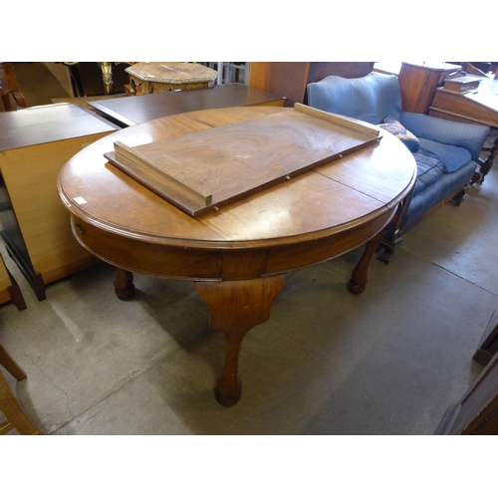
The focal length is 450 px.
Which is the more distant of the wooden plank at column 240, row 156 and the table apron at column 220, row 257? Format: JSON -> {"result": "wooden plank"}
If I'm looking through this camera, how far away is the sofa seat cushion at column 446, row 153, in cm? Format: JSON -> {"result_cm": 293.1}
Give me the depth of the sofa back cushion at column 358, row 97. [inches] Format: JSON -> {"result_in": 110.2}
